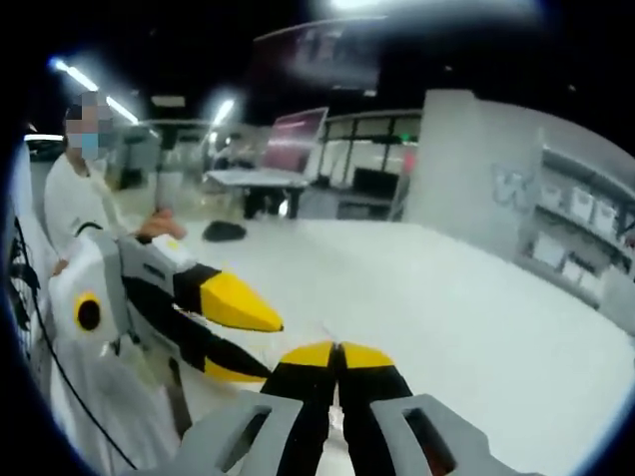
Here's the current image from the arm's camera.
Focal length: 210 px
| the point at <496, 232> depth (from camera) | 193 cm |
| range to the point at <476, 379> | 15 cm |
| the point at <326, 346>/the point at <507, 185> farther from lens | the point at <507, 185> |
